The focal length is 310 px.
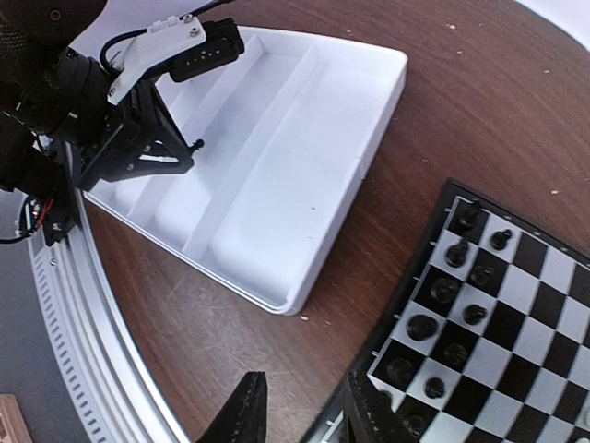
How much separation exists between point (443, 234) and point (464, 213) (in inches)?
0.96

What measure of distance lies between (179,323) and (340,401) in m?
0.16

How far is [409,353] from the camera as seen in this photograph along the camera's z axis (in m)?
0.20

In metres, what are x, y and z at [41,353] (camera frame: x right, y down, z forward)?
(-0.328, 0.170, 0.278)

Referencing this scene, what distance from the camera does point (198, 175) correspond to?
1.019 feet

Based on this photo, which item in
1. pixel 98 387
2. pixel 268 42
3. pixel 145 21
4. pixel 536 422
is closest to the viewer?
pixel 536 422

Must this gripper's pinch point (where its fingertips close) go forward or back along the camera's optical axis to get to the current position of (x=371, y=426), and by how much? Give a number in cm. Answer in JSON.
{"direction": "back", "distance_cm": 3.0}

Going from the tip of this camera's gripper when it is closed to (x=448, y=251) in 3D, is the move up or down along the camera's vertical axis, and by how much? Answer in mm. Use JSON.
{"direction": "up", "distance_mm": 30}

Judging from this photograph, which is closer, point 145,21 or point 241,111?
point 241,111

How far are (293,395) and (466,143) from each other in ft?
0.91

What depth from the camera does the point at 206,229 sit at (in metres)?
0.27

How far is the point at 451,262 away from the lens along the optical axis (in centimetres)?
21.7

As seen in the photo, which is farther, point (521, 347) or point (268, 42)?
point (268, 42)

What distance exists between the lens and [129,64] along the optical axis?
16.1 centimetres

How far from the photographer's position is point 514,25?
0.32m

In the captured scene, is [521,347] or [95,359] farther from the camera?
[95,359]

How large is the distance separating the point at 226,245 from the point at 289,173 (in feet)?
0.29

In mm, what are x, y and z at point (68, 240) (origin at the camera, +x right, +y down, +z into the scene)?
(-299, 27, 328)

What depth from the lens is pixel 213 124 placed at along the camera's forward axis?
1.089 feet

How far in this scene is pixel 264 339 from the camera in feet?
0.81

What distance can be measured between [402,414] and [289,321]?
118mm

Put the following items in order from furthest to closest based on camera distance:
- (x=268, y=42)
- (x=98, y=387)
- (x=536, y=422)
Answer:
(x=268, y=42)
(x=98, y=387)
(x=536, y=422)

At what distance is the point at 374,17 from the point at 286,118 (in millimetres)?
208

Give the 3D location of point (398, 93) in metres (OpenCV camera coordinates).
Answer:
(0.100, -0.127, 0.289)

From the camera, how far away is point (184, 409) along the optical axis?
0.770 feet

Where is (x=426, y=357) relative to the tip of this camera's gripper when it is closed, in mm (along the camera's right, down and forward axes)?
(91, 47, 109)

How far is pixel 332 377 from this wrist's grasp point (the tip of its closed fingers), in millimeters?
152
